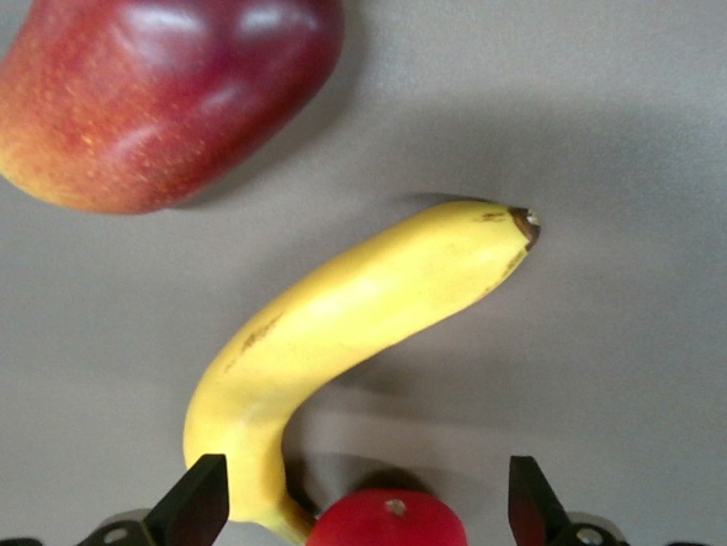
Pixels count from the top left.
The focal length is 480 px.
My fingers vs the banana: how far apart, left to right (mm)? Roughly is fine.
Right 15 mm
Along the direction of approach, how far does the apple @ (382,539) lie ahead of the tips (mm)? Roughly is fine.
15 mm
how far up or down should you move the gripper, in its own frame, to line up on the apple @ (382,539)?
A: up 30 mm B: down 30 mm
B
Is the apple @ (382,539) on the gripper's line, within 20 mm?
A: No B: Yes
A
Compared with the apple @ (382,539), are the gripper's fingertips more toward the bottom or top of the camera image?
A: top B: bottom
A
